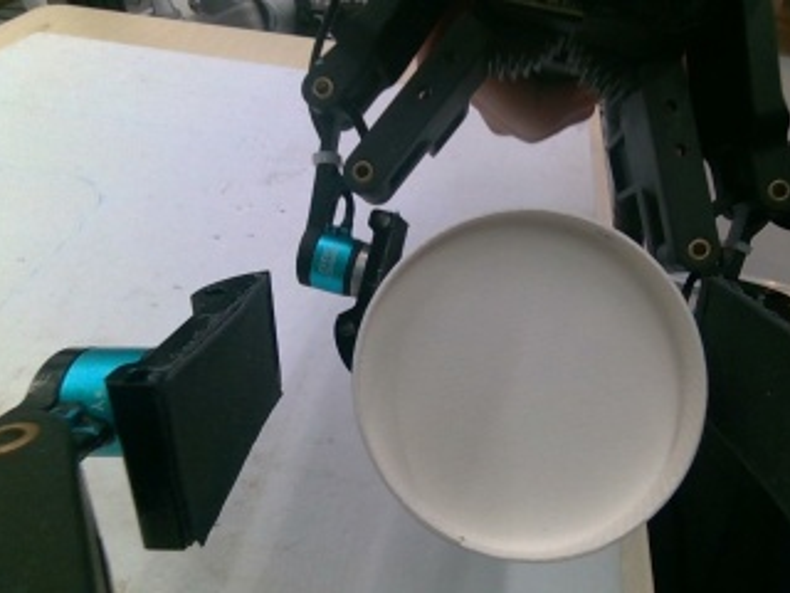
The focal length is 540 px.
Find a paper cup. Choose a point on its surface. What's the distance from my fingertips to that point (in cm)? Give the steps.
Where the fingertips would meet: at (480, 331), depth ≈ 11.4 cm
Paper cup: at (532, 374), depth ≈ 8.1 cm
Forward = object depth − fingertip depth = 8.1 − 11.4 = -3.3 cm
Right of the fingertips ≈ 0.5 cm
Down from the fingertips ≈ 0.4 cm
Total distance = √(forward² + right² + down²) = √((-3.3)² + 0.5² + 0.4²) = 3.4 cm
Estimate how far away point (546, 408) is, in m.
0.081
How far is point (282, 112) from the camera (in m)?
0.413
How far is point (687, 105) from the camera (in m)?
0.121
